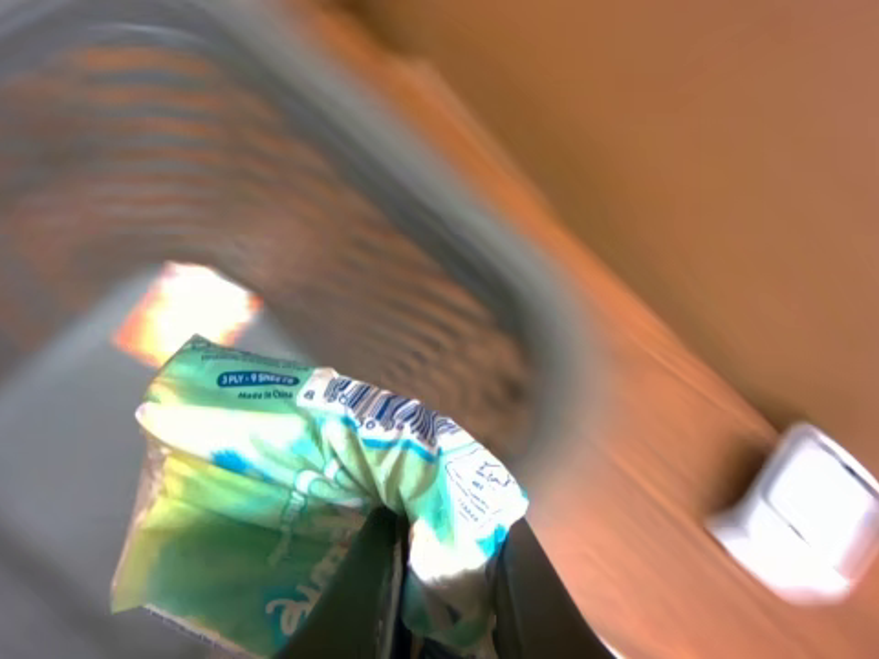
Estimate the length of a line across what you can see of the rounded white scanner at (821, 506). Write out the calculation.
True size ~ 14.2 cm
Opposite edges: (759, 579), (858, 464)
Size in pixels = sqrt((858 - 759)**2 + (579 - 464)**2) = 152 px
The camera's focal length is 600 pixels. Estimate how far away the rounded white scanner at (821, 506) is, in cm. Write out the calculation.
Distance = focal length * true size / size in pixels = 600 * 14.2 / 152 = 56.1 cm
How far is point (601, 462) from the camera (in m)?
0.568
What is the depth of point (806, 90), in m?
0.429
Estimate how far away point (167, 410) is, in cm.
9.5
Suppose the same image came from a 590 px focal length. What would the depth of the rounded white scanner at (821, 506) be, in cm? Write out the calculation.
Distance = focal length * true size / size in pixels = 590 * 14.2 / 152 = 55.1 cm
